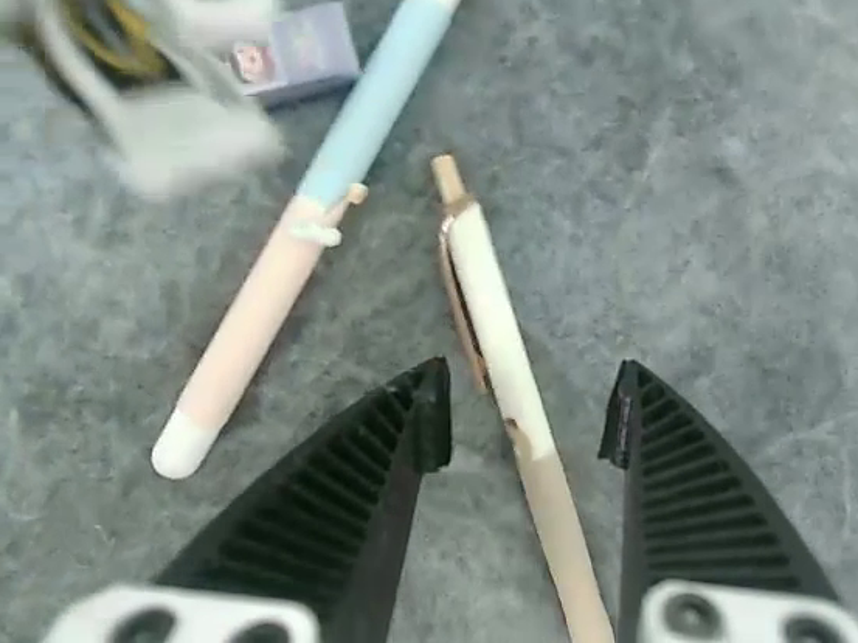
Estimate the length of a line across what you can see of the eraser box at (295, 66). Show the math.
Real size ~ 2.0 cm
Endpoints: (282, 15), (304, 97)
Size in the image = sqrt((304 - 282)**2 + (97 - 15)**2) = 85 px
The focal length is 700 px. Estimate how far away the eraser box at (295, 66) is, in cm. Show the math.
Depth = focal length * real size / size in the image = 700 * 2.0 / 85 = 16.5 cm
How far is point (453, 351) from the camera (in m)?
0.18
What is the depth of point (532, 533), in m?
0.19
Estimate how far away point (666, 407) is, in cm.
11.8
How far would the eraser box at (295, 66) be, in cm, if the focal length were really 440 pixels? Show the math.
Depth = focal length * real size / size in the image = 440 * 2.0 / 85 = 10.4 cm
